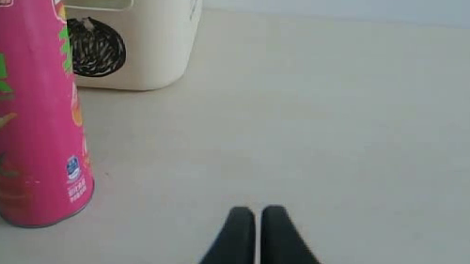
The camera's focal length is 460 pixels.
Moving straight along its axis, the tool tip reaches the level of the pink-red tube seen at column 22, row 97 after 15 cm.
The horizontal offset in the image from the tool tip to the pink-red tube seen at column 22, row 97 is 14 cm left.
